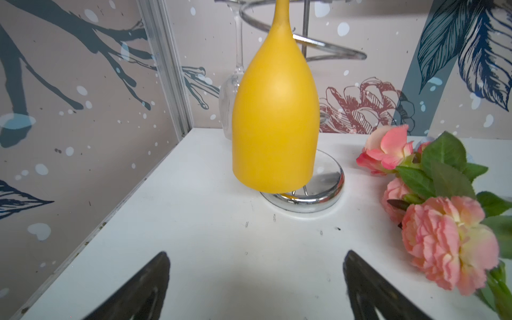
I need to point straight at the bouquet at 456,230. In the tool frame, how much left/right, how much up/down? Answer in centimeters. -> right 17.6 cm, down 3.7 cm
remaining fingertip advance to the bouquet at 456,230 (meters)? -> 0.050 m
